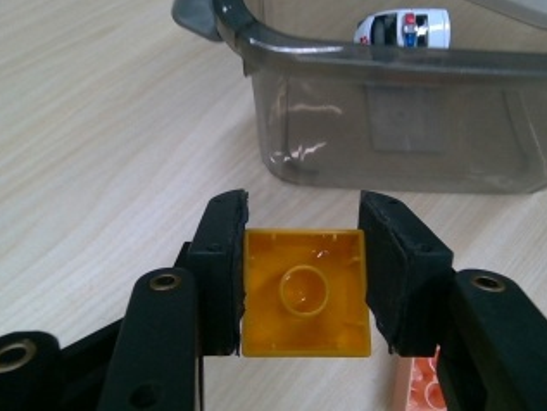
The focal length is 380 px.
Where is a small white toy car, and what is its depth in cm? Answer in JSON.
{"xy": [409, 26], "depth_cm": 24.7}
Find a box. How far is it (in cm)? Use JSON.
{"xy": [490, 114], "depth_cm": 15.6}
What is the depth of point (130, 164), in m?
0.252
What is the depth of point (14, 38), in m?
0.297
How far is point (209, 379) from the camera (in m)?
0.200
